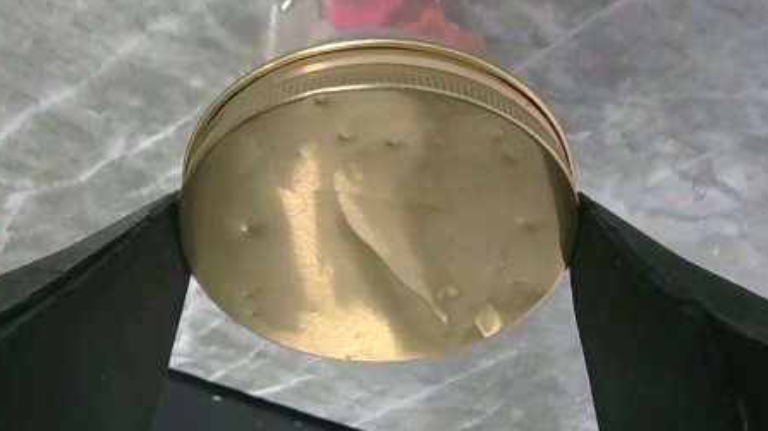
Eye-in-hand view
- the round gold metal lid observed depth: 12.8 cm
- the round gold metal lid width across: 7.7 cm
